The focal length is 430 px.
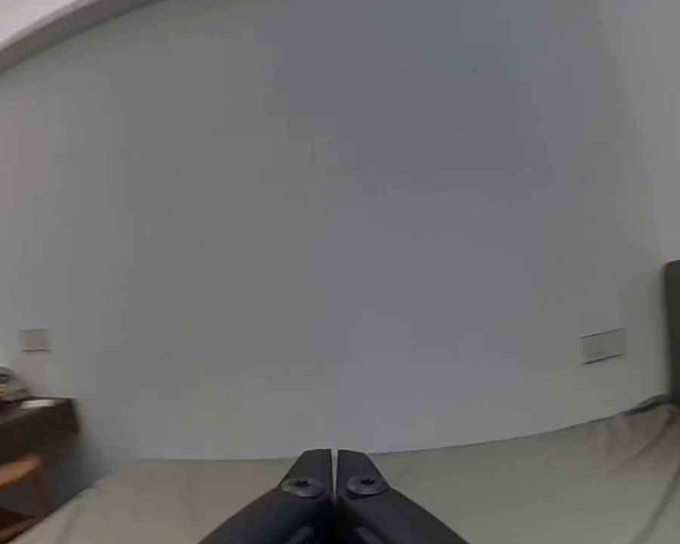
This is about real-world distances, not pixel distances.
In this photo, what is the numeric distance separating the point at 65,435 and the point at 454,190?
1.719 meters

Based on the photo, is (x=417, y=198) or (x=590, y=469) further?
(x=417, y=198)

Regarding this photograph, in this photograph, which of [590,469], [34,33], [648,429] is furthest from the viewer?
[34,33]

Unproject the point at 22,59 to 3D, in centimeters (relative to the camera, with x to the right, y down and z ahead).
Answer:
(-157.8, -105.1, 157.5)

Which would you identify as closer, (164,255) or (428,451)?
(428,451)

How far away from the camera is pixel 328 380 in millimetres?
1367

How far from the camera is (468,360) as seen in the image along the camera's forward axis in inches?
51.75

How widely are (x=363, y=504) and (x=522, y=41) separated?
1.649 metres

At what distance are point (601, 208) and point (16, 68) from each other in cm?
264.7

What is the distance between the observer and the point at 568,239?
128.2 centimetres

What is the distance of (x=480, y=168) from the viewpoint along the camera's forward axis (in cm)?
132.5

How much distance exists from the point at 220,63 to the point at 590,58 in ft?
4.531

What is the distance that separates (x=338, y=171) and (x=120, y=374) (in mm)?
1102

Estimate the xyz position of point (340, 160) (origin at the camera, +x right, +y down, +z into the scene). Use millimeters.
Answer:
(3, -366, 1379)

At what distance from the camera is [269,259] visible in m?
1.399

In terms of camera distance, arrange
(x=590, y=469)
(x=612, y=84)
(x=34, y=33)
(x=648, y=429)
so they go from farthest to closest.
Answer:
(x=34, y=33) → (x=612, y=84) → (x=648, y=429) → (x=590, y=469)

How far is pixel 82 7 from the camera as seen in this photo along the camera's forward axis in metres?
1.395

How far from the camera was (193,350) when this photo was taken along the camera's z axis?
1427 mm

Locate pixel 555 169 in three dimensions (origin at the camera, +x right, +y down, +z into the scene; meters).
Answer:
(0.721, -0.341, 1.293)

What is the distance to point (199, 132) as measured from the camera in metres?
1.441

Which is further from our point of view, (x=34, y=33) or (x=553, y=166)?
(x=34, y=33)

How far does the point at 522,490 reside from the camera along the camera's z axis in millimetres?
933

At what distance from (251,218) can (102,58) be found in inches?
40.63
